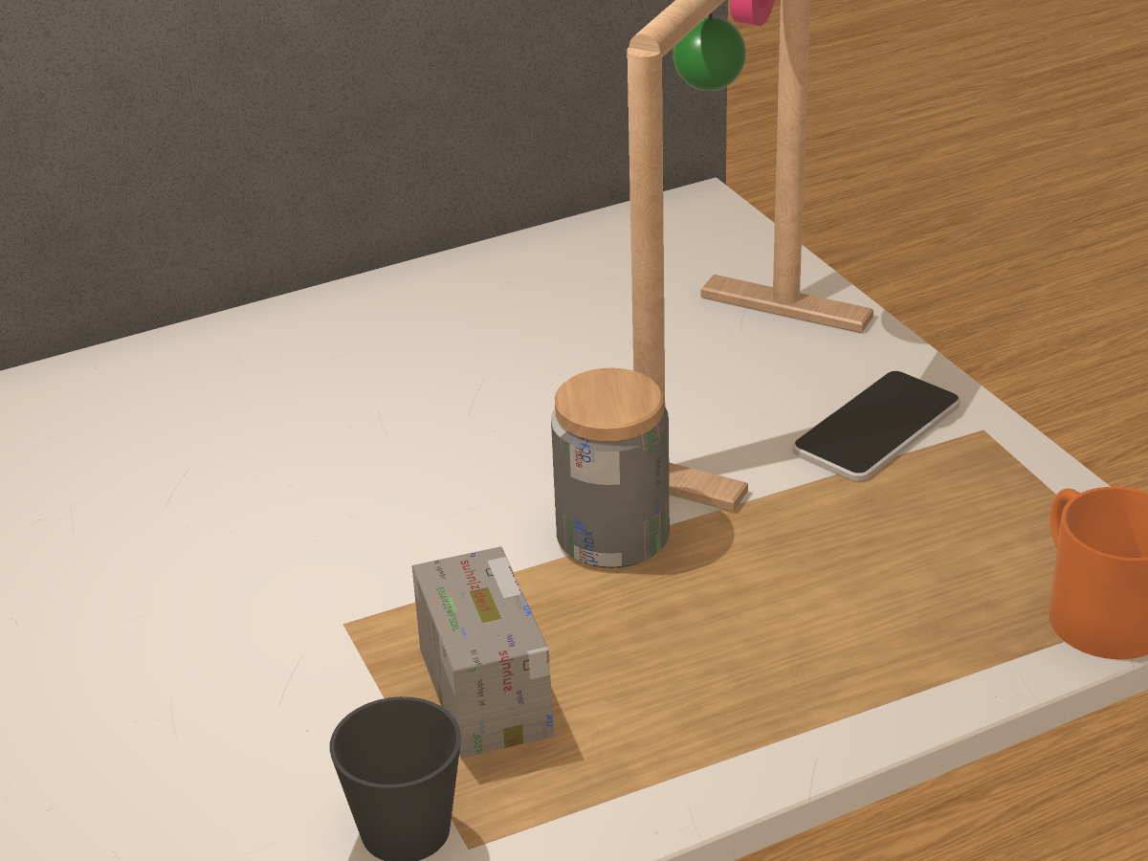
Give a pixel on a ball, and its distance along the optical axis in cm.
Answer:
(710, 55), 151.0 cm

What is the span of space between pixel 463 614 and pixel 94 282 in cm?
62.2

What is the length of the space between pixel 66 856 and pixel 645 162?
63.2 centimetres

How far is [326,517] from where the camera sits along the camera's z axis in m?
1.608

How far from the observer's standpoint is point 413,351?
1.812 metres

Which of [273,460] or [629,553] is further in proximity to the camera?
[273,460]

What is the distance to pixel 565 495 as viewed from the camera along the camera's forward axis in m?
1.514

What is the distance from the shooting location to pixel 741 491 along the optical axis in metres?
1.600

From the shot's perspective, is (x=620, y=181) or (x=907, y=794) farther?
(x=907, y=794)

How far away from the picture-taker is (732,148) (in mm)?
3874

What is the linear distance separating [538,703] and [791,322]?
1.944ft

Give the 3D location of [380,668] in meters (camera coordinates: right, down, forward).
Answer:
(-0.141, 0.174, 1.452)

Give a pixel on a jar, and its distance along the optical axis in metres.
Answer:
[610, 467], 1.479 metres

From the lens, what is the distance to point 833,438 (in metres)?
1.661

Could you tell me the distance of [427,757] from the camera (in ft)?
4.327

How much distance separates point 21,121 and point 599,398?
1.918 ft

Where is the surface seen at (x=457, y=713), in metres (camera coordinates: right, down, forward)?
(-0.079, 0.191, 1.347)

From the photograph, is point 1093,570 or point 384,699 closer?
point 384,699

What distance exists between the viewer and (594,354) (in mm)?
1798
